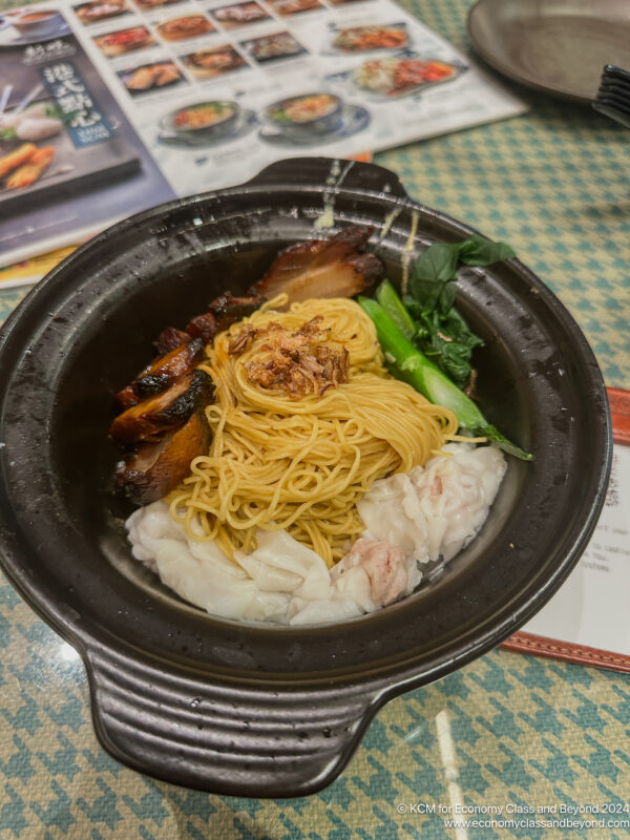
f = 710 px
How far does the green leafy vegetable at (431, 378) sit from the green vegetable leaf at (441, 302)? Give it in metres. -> approximately 0.035 m
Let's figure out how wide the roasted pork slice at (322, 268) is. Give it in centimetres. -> approximately 2.7 cm
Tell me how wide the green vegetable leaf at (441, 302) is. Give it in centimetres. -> approximately 3.7 cm
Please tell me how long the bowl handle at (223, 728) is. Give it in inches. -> approximately 3.0 in
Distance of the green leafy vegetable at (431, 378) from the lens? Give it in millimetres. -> approximately 311 mm
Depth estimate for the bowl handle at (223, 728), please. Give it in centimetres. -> approximately 20.8 cm
